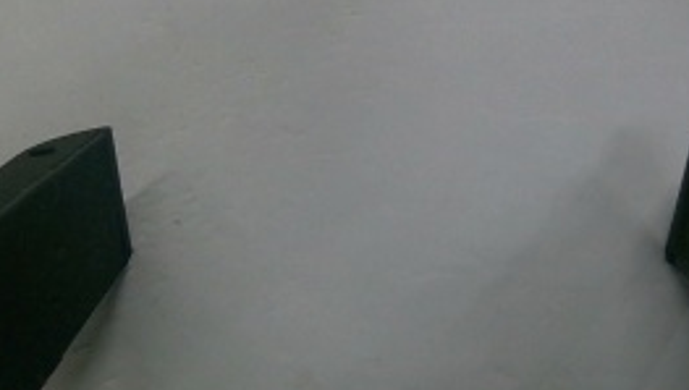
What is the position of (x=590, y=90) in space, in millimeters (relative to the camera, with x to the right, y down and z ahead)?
(49, -21, 110)

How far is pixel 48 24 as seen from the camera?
0.116 meters

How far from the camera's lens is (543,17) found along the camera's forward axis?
11.6 centimetres

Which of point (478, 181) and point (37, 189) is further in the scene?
point (478, 181)

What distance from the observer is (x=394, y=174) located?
0.103m

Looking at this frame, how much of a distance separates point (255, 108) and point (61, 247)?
0.046m

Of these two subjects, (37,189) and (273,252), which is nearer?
(37,189)

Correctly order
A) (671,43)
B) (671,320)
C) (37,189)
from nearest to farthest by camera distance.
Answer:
(37,189)
(671,320)
(671,43)

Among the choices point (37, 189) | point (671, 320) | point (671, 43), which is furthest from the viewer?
point (671, 43)

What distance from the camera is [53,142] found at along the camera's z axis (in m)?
0.081

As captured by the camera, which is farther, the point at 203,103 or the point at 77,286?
the point at 203,103

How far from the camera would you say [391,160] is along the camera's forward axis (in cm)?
10.4

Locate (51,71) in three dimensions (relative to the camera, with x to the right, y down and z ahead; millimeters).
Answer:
(-57, -24, 112)

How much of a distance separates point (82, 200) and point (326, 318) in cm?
4.1

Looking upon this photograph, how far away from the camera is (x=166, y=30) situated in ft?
0.377

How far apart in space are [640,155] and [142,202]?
0.301 feet

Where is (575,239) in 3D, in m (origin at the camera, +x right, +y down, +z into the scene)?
(0.040, 0.008, 0.098)

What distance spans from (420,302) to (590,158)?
0.139 feet

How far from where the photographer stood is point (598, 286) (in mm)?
95

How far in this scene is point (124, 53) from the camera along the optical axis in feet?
0.371

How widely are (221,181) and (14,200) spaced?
0.041 m

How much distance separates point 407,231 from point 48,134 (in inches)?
2.70

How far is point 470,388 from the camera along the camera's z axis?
90 mm
